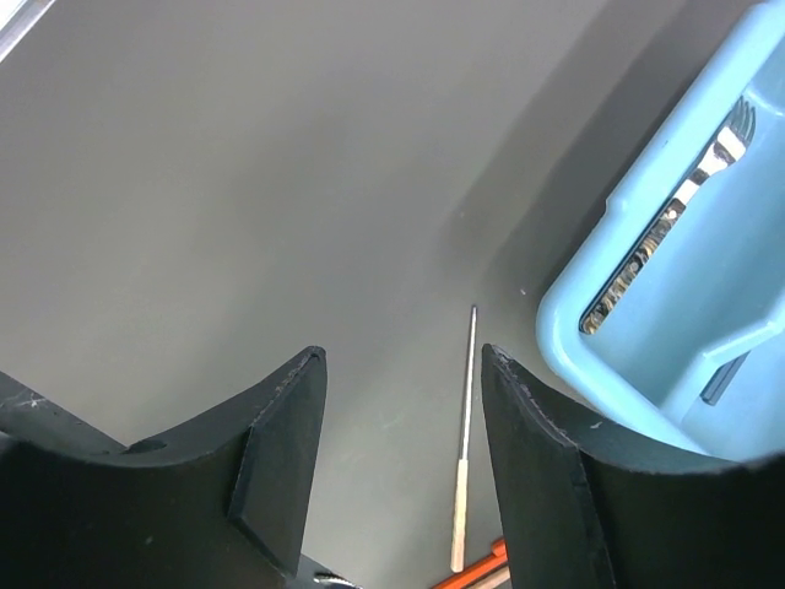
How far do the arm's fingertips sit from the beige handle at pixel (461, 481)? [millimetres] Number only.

217

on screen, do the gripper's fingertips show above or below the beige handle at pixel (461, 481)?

above

